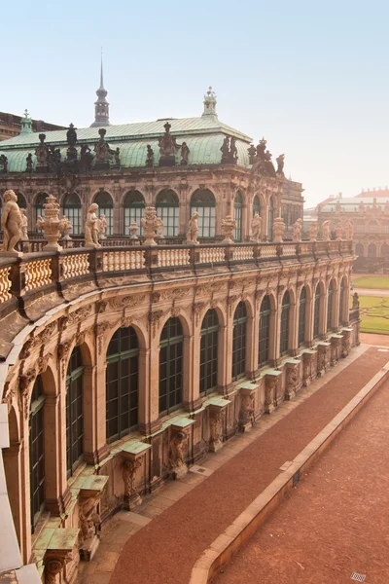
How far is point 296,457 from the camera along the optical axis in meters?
28.2

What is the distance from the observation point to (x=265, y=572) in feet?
64.0

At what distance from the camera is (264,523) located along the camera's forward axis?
22.8 m

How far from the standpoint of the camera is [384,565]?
20.0 meters

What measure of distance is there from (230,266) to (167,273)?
6229 millimetres

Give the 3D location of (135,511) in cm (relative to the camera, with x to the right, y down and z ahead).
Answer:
(-225, 837, 2258)

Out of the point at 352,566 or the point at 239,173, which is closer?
the point at 352,566

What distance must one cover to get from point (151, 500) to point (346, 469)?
9978 millimetres

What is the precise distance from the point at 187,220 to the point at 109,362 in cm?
1908

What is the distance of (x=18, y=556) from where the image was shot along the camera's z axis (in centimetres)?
504

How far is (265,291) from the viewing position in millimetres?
34594

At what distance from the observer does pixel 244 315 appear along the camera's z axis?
32.9 meters

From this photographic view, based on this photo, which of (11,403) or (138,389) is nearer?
(11,403)

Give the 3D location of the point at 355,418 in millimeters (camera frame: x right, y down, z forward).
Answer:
(9760, 7637, 35875)

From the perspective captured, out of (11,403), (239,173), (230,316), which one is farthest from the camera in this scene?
(239,173)

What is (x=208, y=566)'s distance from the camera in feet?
62.0

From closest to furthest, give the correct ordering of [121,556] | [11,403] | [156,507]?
[11,403], [121,556], [156,507]

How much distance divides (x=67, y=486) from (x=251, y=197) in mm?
26895

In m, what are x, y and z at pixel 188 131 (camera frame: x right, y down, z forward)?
(-0.45, -11.31, 41.84)

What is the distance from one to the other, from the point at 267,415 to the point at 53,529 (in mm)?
20617

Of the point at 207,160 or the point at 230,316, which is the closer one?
the point at 230,316

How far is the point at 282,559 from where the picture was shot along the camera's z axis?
2034cm

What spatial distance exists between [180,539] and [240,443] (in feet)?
33.6
